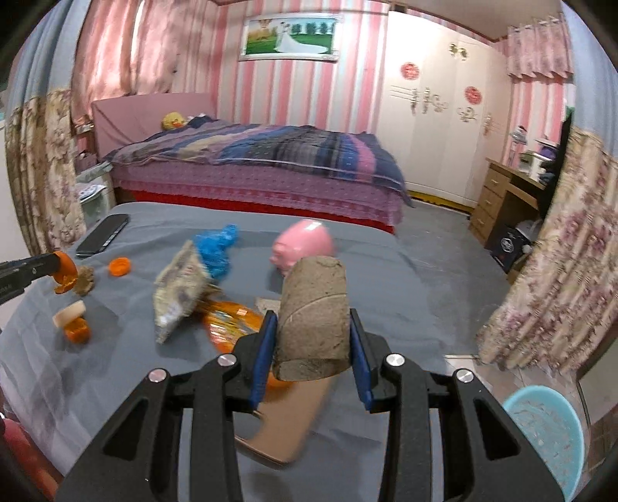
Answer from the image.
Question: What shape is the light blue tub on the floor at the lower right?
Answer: Round

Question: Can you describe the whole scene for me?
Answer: A dark gripper with blue parts is holding a tan, tube-like object over a table with a gray cover, where a phone-like black item, orange pieces, crinkled packaging and a cutting board are spread out. Behind the table is a bedroom with a bed under a striped blanket, pink and white striped walls, a framed wedding picture and a tall white wardrobe. Floral curtains hang on both sides, and a wooden desk stands on the right.

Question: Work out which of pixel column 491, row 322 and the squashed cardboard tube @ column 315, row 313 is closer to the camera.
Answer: The squashed cardboard tube @ column 315, row 313 is the nearer one.

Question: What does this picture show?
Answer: A gripper holds up a worn tan tube above a gray-covered table scattered with small items, with a bedroom behind it.

